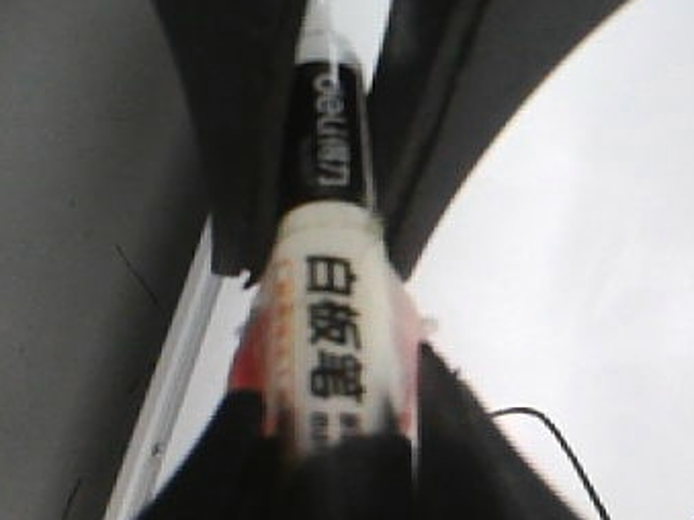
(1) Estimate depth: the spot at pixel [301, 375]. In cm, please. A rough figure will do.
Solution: 11 cm
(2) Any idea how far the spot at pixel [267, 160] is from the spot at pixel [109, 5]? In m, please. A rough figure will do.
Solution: 1.07 m
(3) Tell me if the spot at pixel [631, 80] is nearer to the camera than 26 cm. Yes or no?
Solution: no
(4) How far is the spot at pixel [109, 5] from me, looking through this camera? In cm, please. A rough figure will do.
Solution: 113 cm
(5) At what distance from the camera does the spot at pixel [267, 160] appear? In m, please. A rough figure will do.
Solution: 0.13 m
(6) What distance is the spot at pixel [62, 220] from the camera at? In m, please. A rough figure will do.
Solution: 1.08 m
